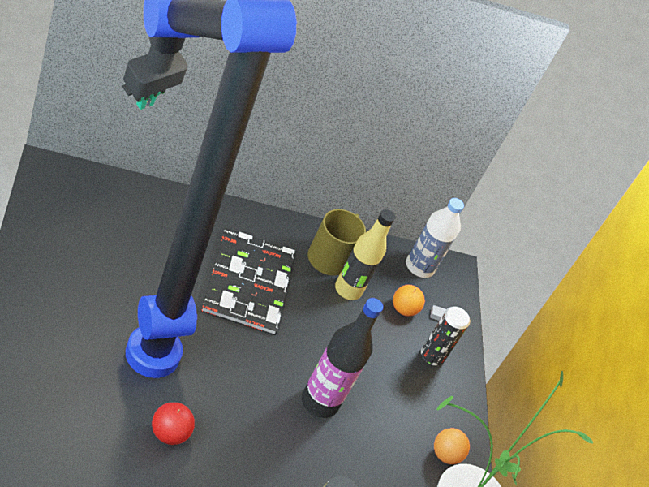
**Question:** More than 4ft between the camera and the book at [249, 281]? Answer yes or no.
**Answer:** Yes.

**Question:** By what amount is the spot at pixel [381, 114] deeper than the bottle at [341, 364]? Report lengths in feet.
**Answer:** 1.7

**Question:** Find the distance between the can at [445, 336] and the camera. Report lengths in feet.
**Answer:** 7.9

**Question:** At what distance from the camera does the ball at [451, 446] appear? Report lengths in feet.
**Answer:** 7.5

